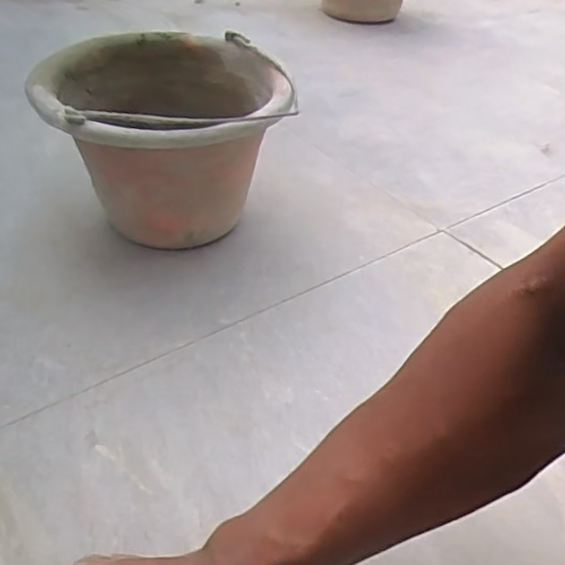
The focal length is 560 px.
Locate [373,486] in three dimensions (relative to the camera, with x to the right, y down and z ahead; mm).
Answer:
(43, 95, 262)

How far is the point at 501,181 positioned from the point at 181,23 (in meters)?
0.845

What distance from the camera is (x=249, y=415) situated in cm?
43.9

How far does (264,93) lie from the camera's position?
0.585 m

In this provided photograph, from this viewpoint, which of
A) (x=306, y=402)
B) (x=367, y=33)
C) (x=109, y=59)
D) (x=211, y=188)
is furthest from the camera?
(x=367, y=33)

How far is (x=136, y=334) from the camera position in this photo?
19.43 inches

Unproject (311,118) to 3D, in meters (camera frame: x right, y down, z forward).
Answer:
(0.043, -0.245, 0.834)

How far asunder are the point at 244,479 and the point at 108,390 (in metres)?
0.133

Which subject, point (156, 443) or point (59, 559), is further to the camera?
point (156, 443)

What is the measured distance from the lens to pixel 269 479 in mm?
402

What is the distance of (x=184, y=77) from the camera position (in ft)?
2.068

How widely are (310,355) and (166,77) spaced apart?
362 millimetres

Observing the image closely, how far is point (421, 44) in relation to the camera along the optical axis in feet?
3.881

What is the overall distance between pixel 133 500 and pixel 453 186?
21.80 inches

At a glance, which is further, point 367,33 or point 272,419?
point 367,33

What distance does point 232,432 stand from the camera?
1.402 feet

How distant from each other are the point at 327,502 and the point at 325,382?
8.30 inches

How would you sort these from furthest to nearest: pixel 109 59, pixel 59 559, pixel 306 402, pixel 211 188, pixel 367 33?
pixel 367 33
pixel 109 59
pixel 211 188
pixel 306 402
pixel 59 559

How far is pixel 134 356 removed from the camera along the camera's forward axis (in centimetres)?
47.6

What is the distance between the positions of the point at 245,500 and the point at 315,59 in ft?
3.044

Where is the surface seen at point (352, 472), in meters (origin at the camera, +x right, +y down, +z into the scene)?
(0.033, 0.090, 0.265)

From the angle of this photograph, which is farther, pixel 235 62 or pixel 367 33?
pixel 367 33

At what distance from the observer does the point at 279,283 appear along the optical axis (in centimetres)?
56.4
